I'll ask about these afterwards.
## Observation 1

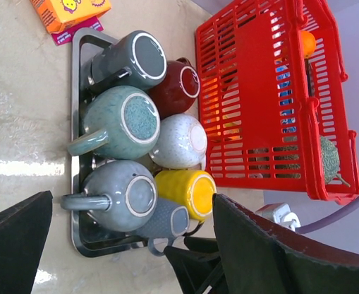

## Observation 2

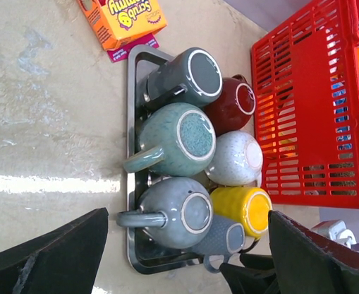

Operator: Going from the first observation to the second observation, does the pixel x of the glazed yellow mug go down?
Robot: No.
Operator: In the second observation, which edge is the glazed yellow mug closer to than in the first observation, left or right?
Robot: Right.
